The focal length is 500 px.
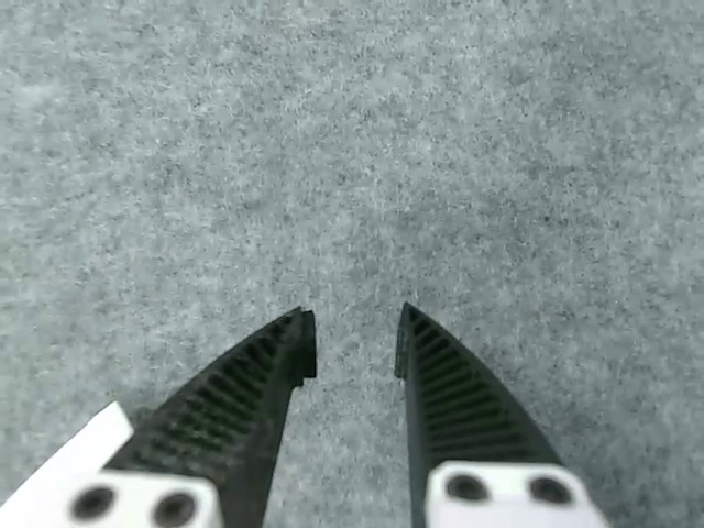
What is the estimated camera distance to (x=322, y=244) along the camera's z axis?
0.572ft

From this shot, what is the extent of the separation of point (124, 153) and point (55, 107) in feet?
0.10

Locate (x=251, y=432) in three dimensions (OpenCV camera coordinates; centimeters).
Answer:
(-1.7, 3.2, 9.1)

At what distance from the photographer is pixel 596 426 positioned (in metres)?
0.17

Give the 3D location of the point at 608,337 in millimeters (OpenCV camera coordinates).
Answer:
(89, 27, 171)

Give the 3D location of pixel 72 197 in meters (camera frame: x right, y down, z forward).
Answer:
(-0.095, -0.021, 0.175)

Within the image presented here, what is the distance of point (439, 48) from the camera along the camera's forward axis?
18.6cm

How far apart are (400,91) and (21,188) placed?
13.9cm

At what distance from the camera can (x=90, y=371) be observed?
16.7 cm

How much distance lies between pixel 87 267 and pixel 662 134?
21.0cm

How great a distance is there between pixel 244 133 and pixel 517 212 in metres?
0.10

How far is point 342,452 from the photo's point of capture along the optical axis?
16.3 cm

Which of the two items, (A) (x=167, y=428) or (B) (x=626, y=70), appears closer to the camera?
(A) (x=167, y=428)

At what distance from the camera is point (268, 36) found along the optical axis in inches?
7.27

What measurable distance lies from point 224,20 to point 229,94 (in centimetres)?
2.9

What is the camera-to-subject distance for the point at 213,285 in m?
0.17

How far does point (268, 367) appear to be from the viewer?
0.11 m

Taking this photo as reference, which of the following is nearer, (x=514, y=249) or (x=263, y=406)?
(x=263, y=406)

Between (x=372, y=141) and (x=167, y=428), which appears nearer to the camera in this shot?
(x=167, y=428)

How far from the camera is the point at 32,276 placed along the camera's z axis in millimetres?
171

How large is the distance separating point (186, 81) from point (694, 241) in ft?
0.62
